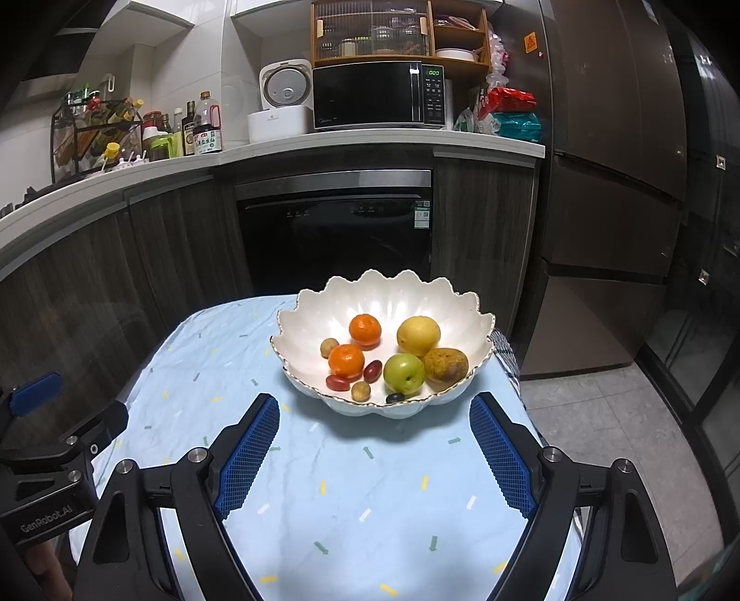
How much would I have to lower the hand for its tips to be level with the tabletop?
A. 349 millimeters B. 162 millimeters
B
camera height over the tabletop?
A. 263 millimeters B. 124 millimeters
A
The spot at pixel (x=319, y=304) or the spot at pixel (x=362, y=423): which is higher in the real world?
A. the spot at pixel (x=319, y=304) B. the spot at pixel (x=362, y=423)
A
